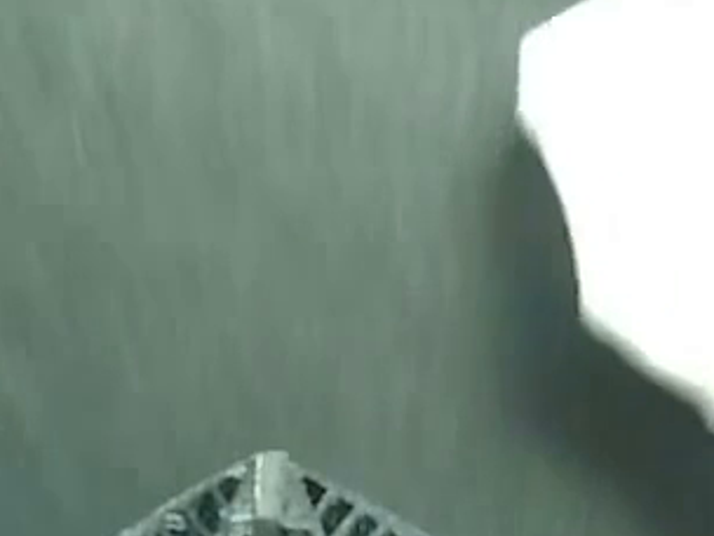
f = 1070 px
How far apart, point to point, are the spot at pixel [109, 27] and the spot at pixel [391, 269]?
A) 7.8 inches B) 4.3 inches C) 1.3 inches D) 2.4 inches
=> D
How far from the spot at pixel [452, 344] is the spot at pixel [285, 198]?
A) 0.7 inches B) 1.4 inches
=> B
How far does the spot at pixel [69, 243] lie from the point of view of this shot?
A) 3.7 inches B) 11.5 inches C) 6.5 inches
=> C
Distance, the spot at pixel [69, 243] to the spot at pixel [12, 304]? Measure in inches.
=> 0.5 inches
How far is the spot at pixel [95, 163] from where the picture was taken?
A) 6.7 inches B) 34.6 inches C) 20.0 inches D) 11.5 inches
=> A
Depth of the spot at pixel [391, 269] from the viewer?
A) 6.7 inches B) 1.7 inches C) 3.3 inches D) 13.2 inches
=> A
How far from the camera would you say the spot at pixel [285, 198] is?
A) 6.7 inches B) 13.9 inches
=> A
Guess how far the spot at pixel [109, 27] is from the lens.
A) 6.9 inches B) 4.4 inches
=> A
